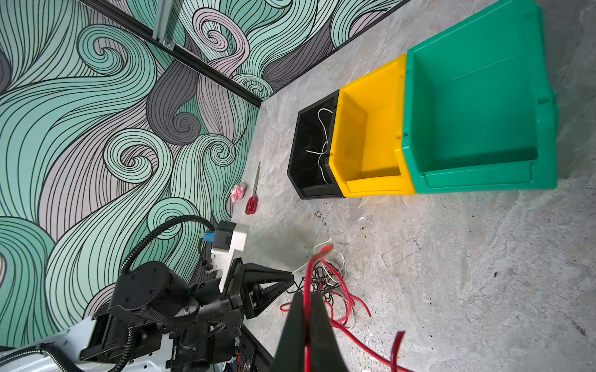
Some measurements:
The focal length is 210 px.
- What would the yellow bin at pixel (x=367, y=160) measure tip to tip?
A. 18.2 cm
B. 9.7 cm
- A. 18.2 cm
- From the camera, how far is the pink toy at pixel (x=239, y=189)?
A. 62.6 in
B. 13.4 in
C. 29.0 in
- C. 29.0 in
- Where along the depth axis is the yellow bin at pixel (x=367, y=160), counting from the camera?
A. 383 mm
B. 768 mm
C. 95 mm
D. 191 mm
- A. 383 mm
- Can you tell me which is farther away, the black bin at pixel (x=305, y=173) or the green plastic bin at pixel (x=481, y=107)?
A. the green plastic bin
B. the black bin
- B. the black bin
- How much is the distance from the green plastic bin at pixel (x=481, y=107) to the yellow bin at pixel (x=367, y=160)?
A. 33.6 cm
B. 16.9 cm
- B. 16.9 cm
